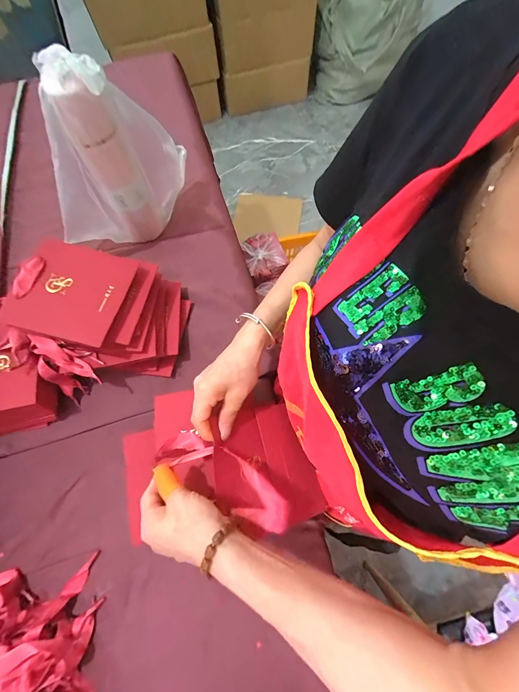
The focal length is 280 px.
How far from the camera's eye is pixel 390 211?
16.5cm

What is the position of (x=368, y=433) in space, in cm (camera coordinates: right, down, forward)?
(6.8, 5.4, 17.5)

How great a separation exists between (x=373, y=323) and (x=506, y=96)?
121 mm

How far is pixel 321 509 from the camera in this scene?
34.3cm

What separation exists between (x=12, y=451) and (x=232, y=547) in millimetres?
406

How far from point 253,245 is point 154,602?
975 millimetres

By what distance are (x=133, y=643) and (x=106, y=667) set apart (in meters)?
0.037

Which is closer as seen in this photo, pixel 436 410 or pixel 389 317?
pixel 436 410

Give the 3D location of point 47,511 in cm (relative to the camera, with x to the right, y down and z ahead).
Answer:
(-30.0, 23.4, 40.0)

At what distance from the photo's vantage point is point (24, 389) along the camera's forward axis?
39.0cm

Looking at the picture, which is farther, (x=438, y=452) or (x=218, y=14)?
(x=218, y=14)

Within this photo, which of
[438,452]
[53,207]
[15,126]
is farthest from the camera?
[15,126]

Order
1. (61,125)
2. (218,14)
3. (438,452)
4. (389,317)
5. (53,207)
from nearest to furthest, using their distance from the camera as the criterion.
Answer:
(438,452) → (389,317) → (61,125) → (53,207) → (218,14)

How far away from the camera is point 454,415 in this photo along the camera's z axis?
14.9cm

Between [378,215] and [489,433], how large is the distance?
131 millimetres

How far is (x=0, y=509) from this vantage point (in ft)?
1.314

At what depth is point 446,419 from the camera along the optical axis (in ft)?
0.493

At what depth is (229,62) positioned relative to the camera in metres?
1.840

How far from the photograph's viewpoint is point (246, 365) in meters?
0.315

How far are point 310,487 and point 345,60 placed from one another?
2751 mm

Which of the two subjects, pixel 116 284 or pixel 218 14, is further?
pixel 218 14

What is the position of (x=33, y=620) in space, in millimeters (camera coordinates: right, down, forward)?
(-281, 341, 351)

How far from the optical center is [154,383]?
452 millimetres
